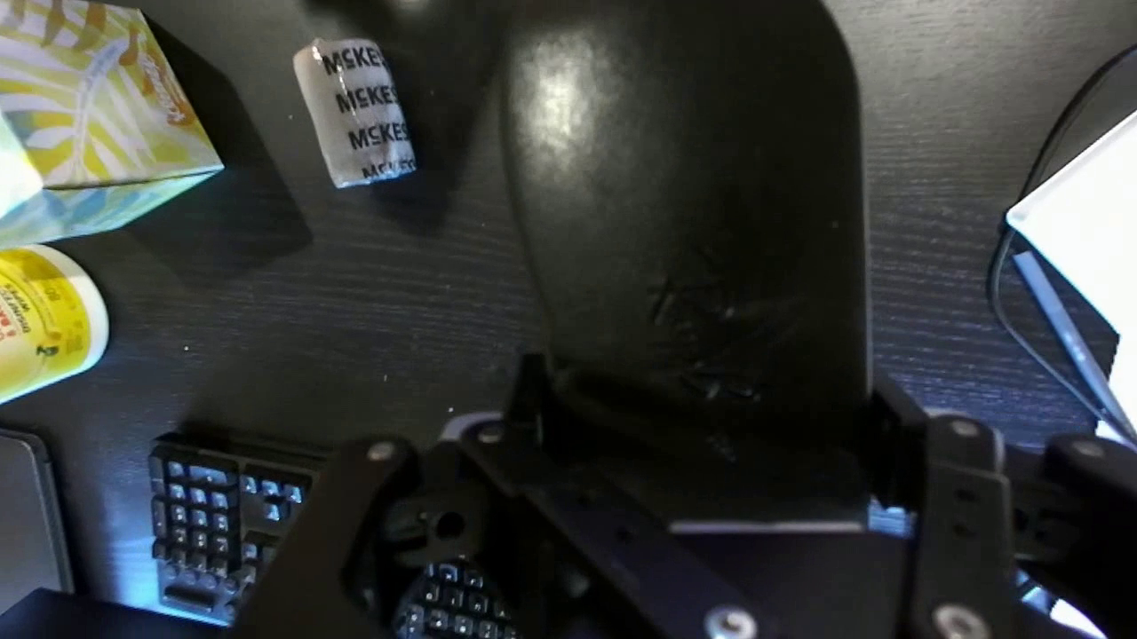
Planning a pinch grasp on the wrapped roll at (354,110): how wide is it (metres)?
0.050
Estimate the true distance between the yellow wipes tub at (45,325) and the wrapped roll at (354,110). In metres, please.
0.290
